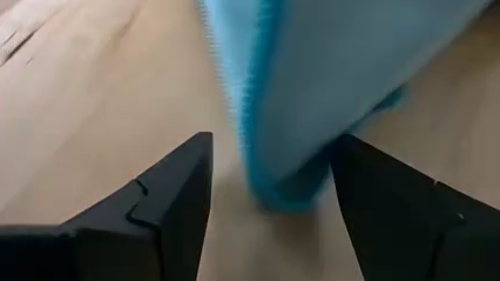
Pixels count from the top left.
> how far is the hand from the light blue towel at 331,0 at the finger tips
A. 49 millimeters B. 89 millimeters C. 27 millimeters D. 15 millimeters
A.
